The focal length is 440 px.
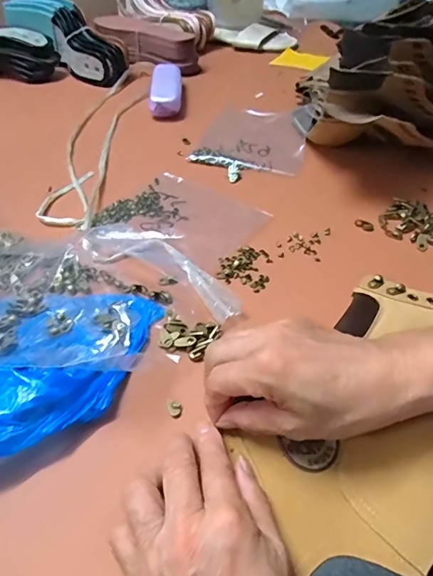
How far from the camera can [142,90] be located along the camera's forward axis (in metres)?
0.70

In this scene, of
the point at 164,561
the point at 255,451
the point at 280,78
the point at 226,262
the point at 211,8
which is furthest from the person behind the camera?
the point at 211,8

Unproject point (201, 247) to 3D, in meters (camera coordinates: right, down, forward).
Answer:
(-0.014, -0.040, 0.432)

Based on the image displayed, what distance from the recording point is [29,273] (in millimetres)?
406

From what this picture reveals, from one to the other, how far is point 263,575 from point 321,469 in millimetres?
87

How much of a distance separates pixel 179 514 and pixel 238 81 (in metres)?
0.70

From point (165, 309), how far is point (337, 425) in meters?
0.18

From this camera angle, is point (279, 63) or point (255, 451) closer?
point (255, 451)

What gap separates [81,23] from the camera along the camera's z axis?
2.487ft

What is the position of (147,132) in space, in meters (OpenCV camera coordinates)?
(-0.096, -0.217, 0.613)

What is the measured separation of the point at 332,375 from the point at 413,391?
0.141ft

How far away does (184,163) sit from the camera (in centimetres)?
55.1

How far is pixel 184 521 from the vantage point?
0.21 metres

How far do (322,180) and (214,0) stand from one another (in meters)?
0.58

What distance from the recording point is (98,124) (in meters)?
0.62

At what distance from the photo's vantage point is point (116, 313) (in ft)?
1.21

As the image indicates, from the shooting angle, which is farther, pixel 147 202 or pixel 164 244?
pixel 147 202

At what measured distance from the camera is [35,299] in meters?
0.39

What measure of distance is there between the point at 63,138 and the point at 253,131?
10.22 inches

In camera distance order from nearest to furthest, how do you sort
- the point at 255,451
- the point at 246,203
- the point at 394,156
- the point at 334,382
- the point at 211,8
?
the point at 334,382 < the point at 255,451 < the point at 246,203 < the point at 394,156 < the point at 211,8

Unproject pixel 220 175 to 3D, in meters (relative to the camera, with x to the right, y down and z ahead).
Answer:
(0.005, -0.136, 0.531)

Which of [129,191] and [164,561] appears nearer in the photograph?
[164,561]

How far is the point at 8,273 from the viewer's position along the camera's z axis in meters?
0.41
